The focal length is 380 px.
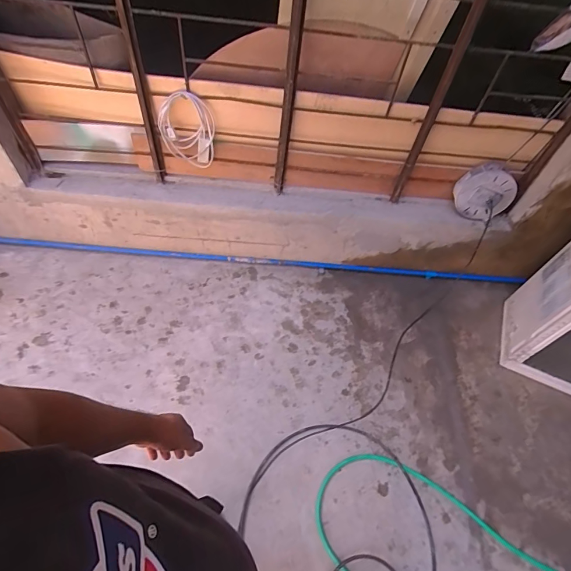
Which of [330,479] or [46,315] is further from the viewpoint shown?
[46,315]

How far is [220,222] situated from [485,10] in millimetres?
1195

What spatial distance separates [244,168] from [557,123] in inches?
46.64

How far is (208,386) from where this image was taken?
1557mm

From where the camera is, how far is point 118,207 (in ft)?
5.440

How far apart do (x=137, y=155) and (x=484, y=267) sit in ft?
5.622

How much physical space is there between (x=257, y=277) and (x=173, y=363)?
0.590m

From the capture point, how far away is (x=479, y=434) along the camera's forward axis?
1.550m

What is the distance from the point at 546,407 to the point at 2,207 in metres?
2.521

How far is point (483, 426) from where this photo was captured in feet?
5.148

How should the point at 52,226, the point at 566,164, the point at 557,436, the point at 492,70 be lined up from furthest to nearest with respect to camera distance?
the point at 52,226
the point at 557,436
the point at 566,164
the point at 492,70

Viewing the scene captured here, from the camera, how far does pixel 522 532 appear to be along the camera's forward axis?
1.345 metres

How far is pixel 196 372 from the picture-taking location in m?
1.587

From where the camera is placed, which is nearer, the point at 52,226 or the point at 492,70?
the point at 492,70

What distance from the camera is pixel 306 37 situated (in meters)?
1.172

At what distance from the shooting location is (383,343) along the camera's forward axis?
5.764ft

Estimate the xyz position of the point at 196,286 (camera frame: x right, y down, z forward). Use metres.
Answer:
(-0.436, 0.004, 1.841)

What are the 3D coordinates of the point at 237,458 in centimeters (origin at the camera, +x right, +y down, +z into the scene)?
(-17.9, 64.2, 140.4)

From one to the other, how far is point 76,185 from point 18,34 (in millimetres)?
543

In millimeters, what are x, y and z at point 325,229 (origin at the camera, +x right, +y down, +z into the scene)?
(182, -256, 1720)

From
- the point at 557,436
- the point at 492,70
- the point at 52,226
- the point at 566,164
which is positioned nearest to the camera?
the point at 492,70

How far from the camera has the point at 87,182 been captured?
1.624m

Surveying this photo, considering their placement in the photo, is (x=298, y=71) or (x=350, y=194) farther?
(x=350, y=194)
